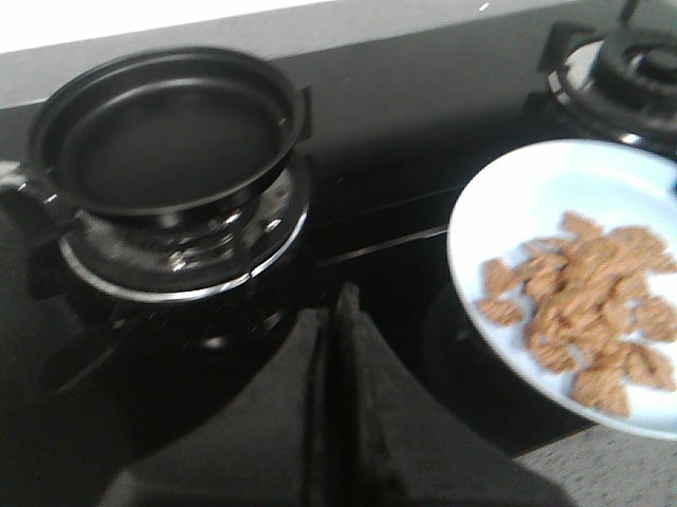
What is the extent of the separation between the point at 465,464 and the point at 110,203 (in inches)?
11.23

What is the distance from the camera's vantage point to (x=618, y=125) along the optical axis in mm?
437

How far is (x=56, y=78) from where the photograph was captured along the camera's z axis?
0.498 metres

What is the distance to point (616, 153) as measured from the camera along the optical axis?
0.333 metres

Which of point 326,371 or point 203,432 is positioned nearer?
point 203,432

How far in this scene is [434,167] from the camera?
0.412 metres

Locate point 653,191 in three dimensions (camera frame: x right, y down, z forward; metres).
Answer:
(0.198, -0.024, 0.330)

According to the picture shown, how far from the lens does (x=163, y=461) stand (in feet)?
0.195

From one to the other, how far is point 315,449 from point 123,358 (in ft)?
0.876

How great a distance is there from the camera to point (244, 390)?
84mm

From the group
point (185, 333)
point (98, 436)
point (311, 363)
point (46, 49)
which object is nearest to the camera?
point (311, 363)

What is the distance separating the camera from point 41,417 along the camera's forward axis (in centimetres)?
28.7

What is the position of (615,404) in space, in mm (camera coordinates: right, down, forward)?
(132, 83, 250)

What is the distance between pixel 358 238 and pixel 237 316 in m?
0.101

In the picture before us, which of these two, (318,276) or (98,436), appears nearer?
(98,436)

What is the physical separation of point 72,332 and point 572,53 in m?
0.489

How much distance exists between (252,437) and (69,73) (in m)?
0.532

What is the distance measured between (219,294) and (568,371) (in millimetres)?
208

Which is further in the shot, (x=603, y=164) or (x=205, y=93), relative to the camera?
(x=205, y=93)

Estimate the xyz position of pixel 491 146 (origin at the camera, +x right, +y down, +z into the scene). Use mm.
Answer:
(125, -69, 427)

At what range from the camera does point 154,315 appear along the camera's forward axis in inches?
12.85

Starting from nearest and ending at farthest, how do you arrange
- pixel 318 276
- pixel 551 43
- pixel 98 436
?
pixel 98 436, pixel 318 276, pixel 551 43

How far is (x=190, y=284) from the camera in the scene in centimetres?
32.5
